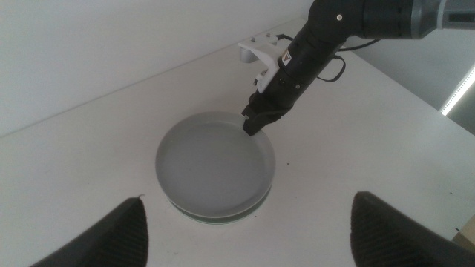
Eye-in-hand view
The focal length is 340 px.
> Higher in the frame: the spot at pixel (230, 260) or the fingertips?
The fingertips
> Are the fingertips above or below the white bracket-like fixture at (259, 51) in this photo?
Below
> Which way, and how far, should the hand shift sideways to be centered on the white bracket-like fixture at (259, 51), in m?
Right by 0.027 m
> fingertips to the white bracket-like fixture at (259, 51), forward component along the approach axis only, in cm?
37.6 cm
